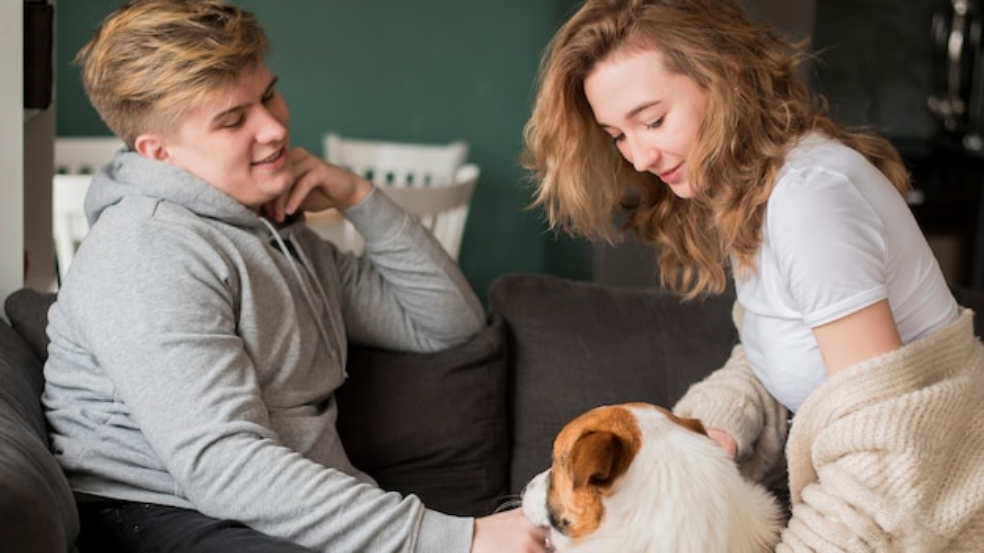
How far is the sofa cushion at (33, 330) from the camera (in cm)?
233.2
